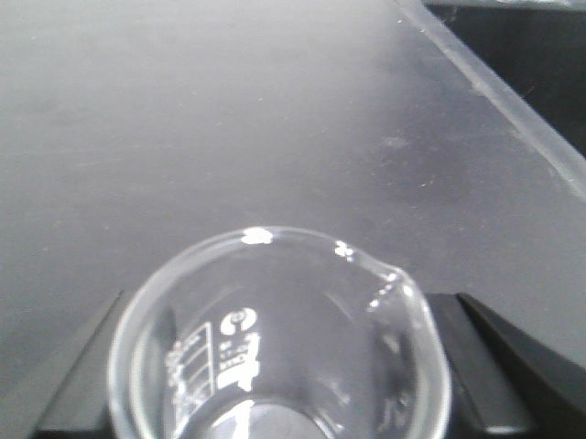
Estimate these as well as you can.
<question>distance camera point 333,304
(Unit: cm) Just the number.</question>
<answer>11.2</answer>
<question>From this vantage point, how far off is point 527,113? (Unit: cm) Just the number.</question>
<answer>28.0</answer>
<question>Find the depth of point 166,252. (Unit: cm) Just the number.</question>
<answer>17.2</answer>
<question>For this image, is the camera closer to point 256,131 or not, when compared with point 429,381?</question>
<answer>No</answer>
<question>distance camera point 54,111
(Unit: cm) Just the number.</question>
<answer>25.1</answer>
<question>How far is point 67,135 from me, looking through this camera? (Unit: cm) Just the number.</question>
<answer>23.4</answer>
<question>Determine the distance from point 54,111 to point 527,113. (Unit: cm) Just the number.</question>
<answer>27.5</answer>
